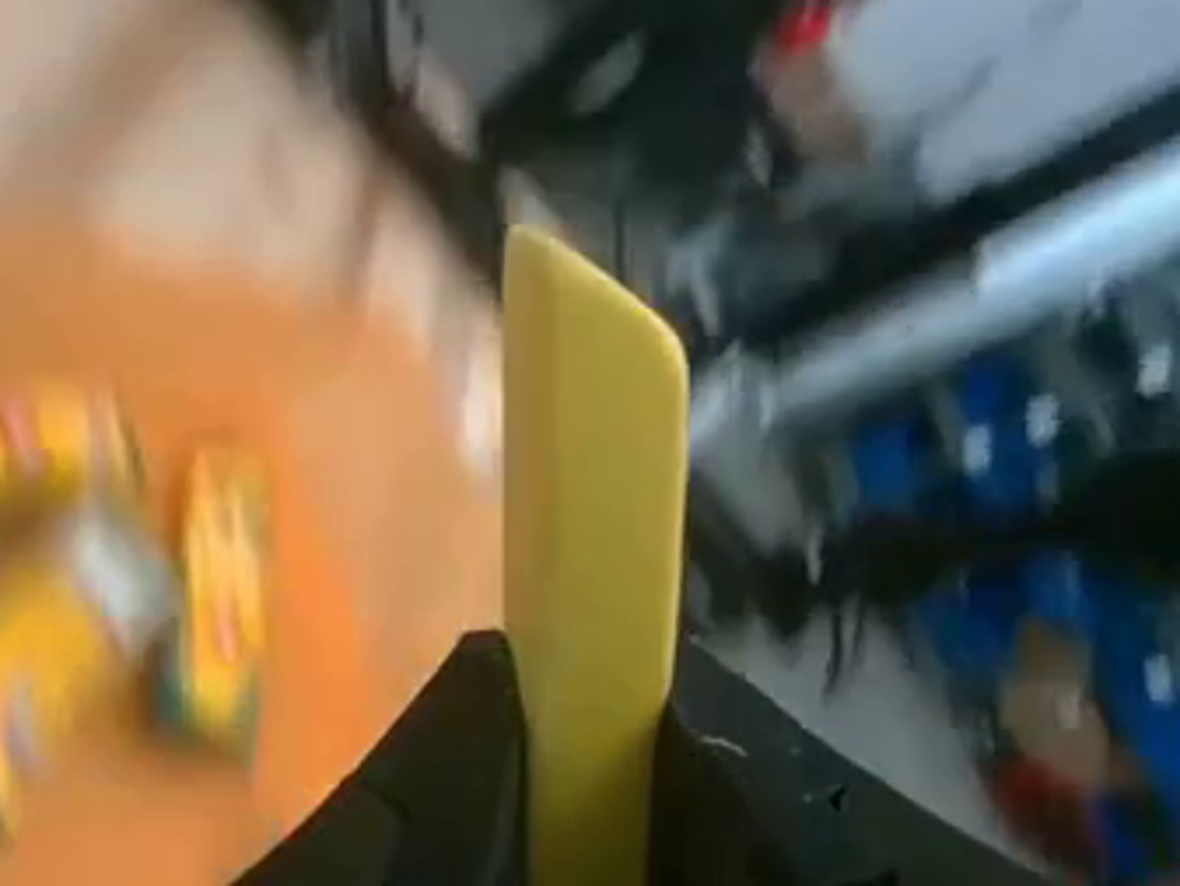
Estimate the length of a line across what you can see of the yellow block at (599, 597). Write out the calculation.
Real span ≈ 1.3 cm
Endpoints: (505, 597), (677, 597)
Span in pixels = 677 − 505 = 172 px
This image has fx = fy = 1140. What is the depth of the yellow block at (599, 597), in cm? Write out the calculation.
Distance = focal length × real span / span in pixels = 1140 × 1.3 / 172 = 8.6 cm
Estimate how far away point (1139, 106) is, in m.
0.648
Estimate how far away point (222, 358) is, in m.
0.398
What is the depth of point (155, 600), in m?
0.344
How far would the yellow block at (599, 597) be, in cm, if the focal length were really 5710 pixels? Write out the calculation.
Distance = focal length × real span / span in pixels = 5710 × 1.3 / 172 = 43.2 cm
